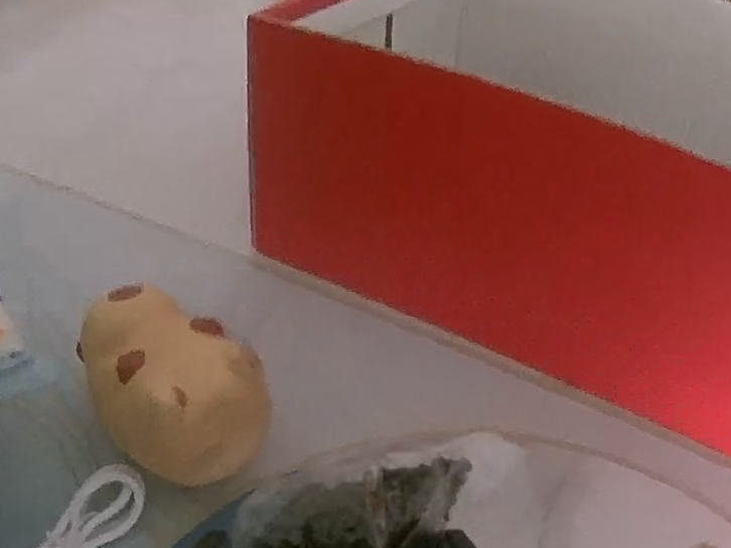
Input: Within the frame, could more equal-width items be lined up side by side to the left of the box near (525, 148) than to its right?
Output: Yes.
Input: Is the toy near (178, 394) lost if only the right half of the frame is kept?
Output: Yes.
